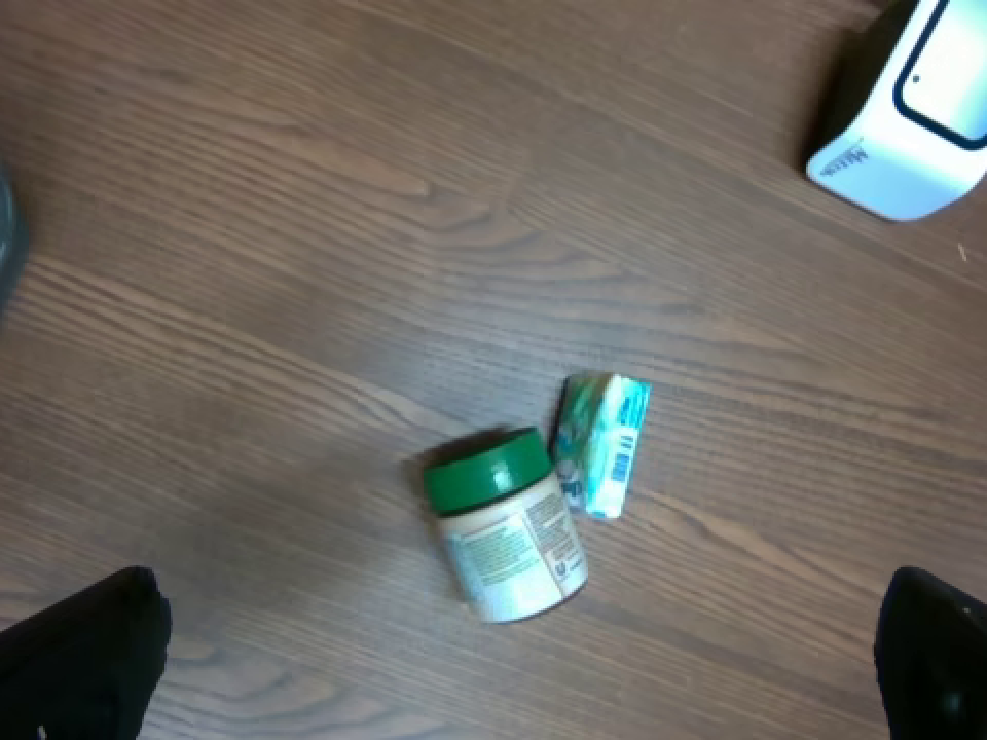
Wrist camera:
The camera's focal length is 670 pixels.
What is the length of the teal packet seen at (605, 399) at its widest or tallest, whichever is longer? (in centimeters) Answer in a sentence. Measured along its longest side, the teal packet seen at (605, 399) is about 7.3 cm.
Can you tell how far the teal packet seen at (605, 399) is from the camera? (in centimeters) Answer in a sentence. In camera coordinates, the teal packet seen at (605, 399) has a depth of 35.5 cm.
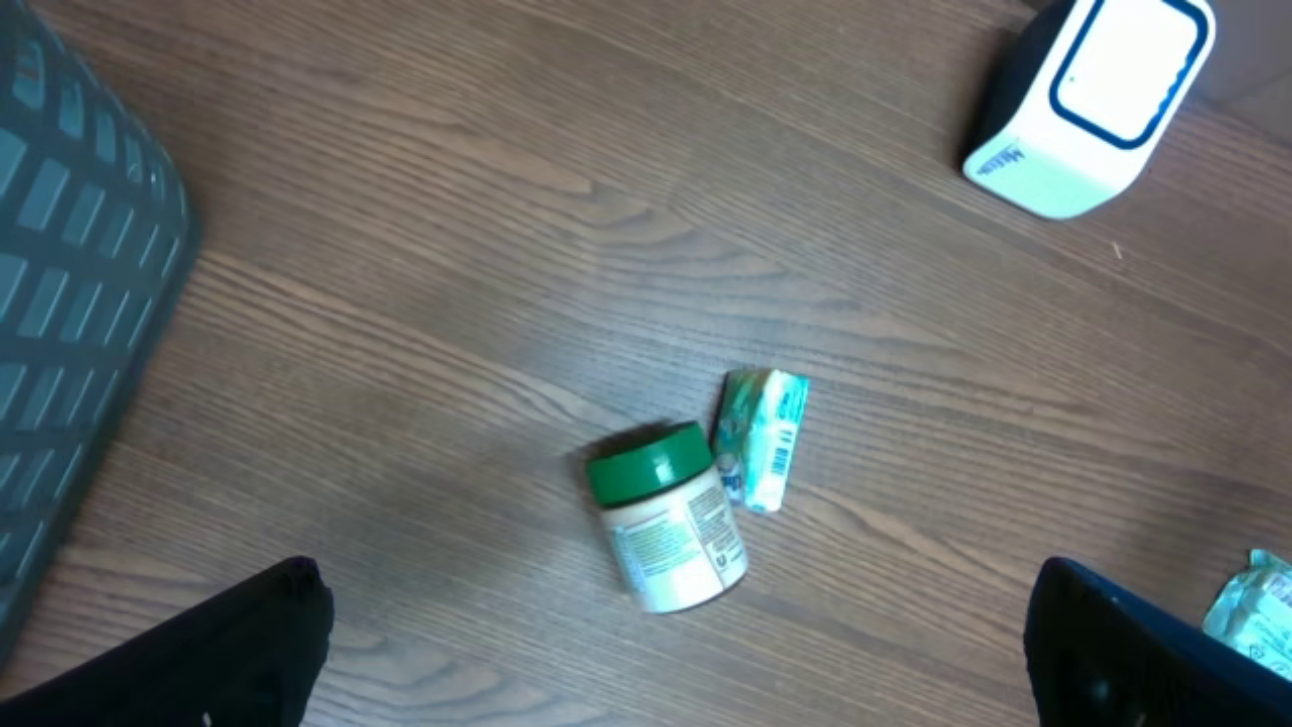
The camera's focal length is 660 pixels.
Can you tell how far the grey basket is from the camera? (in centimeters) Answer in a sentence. In camera coordinates, the grey basket has a depth of 25.2 cm.
